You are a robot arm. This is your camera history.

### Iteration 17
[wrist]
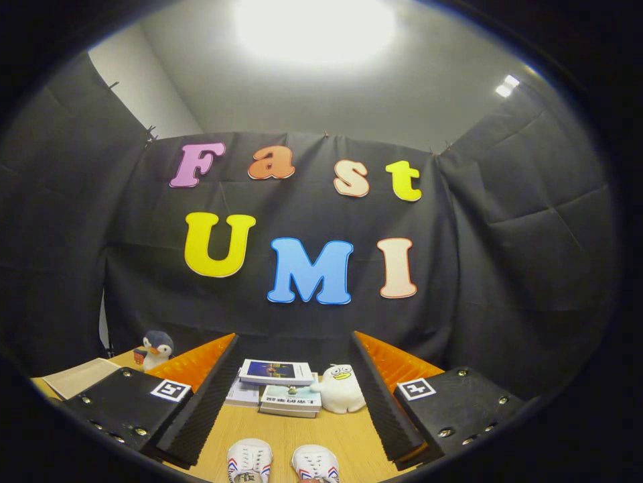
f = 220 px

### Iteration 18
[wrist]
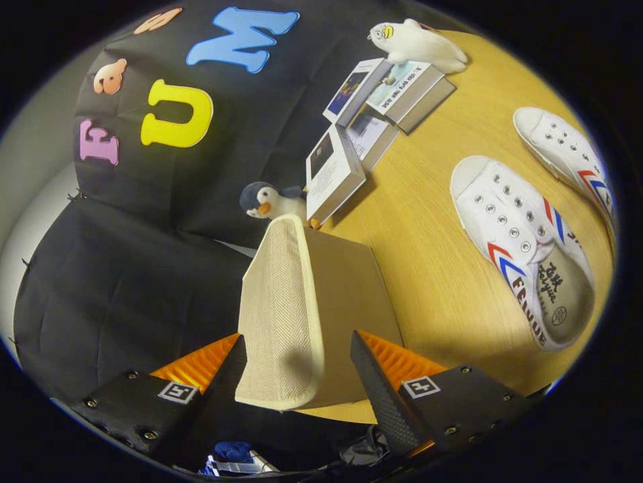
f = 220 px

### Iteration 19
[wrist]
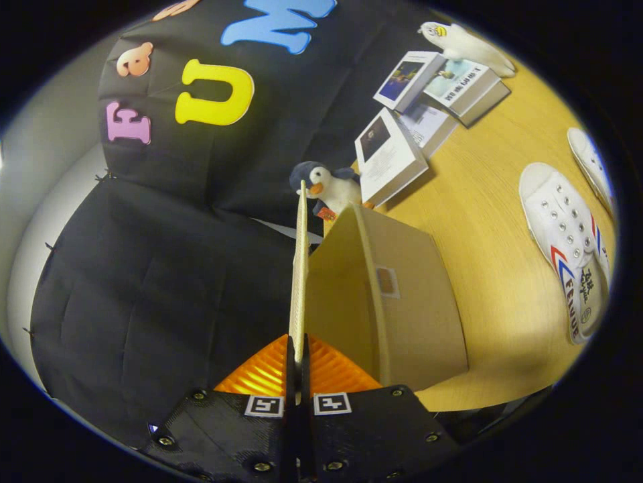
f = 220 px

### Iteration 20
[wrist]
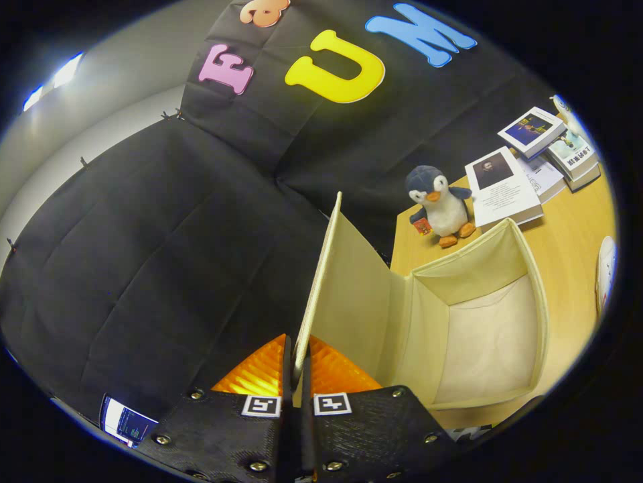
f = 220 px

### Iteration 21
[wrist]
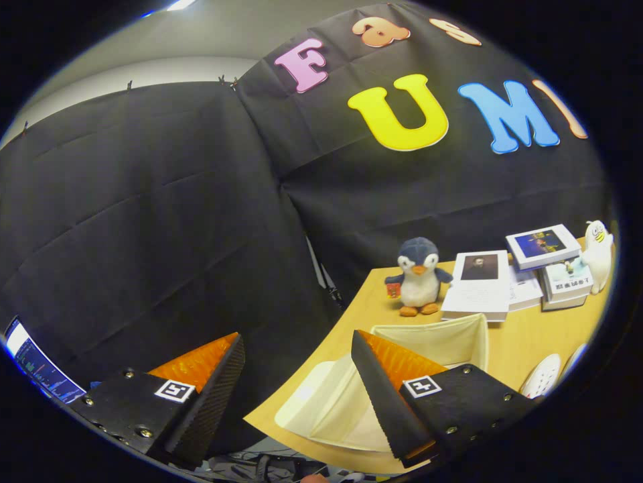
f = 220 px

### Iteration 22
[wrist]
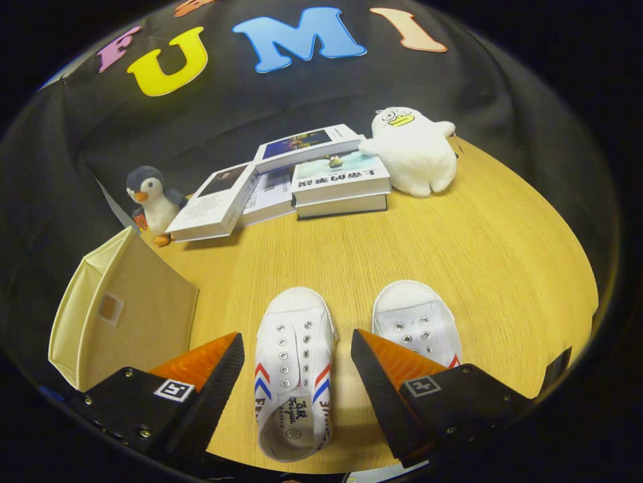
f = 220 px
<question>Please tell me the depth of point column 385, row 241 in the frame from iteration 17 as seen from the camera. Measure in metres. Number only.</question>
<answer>1.02</answer>
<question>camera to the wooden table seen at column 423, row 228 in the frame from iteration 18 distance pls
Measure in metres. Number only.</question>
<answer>0.29</answer>
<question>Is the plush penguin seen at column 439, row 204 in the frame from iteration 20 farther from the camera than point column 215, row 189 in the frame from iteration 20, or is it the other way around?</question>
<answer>point column 215, row 189 in the frame from iteration 20</answer>
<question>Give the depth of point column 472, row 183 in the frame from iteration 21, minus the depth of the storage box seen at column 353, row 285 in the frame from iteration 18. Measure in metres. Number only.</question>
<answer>0.37</answer>
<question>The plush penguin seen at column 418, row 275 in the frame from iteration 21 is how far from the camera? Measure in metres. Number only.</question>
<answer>0.51</answer>
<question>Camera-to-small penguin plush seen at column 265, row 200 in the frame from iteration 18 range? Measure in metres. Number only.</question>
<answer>0.52</answer>
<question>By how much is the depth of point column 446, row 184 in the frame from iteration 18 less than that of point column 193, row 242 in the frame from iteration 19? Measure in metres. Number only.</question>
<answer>0.63</answer>
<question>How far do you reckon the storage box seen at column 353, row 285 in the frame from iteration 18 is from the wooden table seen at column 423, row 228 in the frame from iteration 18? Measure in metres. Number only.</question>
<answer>0.14</answer>
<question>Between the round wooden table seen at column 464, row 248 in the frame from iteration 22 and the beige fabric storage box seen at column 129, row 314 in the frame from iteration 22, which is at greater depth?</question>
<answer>round wooden table</answer>
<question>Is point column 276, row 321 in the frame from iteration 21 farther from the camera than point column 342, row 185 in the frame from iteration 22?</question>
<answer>Yes</answer>
